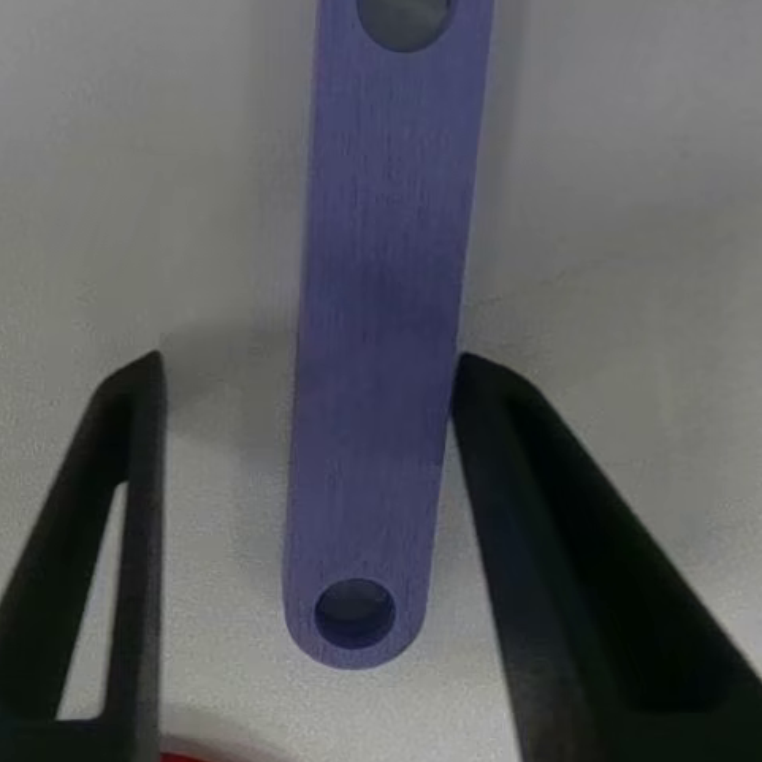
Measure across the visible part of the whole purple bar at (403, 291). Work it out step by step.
Actual span ≈ 1.7 cm
Edge pixels: (302, 281), (459, 297)
Span in pixels = sqrt((459 - 302)^2 + (297 - 281)^2) = 158 px
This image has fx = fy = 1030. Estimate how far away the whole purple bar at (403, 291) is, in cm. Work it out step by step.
Depth = focal length * actual span / span in pixels = 1030 * 1.7 / 158 = 11.1 cm
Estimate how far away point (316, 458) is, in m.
0.120
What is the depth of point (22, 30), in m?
0.113
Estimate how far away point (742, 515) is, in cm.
13.2
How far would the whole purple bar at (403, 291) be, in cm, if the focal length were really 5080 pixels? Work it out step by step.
Depth = focal length * actual span / span in pixels = 5080 * 1.7 / 158 = 54.7 cm
